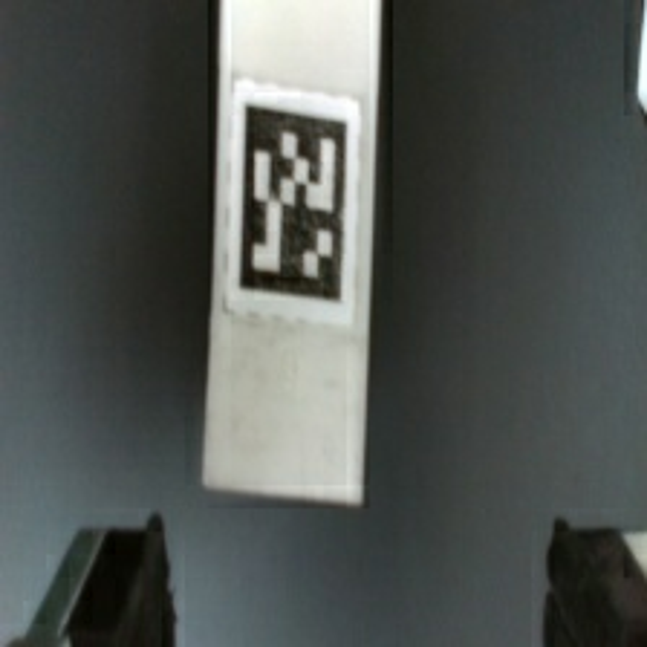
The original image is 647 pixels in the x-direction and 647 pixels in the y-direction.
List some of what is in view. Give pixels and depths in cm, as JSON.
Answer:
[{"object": "tagged leg", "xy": [298, 246], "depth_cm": 8.8}]

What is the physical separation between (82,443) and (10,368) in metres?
0.020

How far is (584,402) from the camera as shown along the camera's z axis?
122 millimetres

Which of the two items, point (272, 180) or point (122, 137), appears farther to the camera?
point (122, 137)

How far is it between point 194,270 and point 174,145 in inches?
0.73

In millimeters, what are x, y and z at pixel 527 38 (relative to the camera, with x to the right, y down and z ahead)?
(53, -42, 123)

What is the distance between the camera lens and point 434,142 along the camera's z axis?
121 mm

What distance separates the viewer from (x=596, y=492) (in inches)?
4.82

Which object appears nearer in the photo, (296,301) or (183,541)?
(296,301)

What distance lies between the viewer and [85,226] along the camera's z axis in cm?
11.4

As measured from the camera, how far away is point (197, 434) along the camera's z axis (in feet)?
0.377

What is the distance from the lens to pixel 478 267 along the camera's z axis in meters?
0.121

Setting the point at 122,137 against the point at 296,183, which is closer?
the point at 296,183

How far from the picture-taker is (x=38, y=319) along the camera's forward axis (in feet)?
0.370

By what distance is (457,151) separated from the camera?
0.397 feet

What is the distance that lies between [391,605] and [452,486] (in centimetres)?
2.3

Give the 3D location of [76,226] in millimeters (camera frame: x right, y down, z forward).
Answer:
(-63, -13, 114)

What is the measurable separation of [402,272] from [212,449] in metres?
0.057
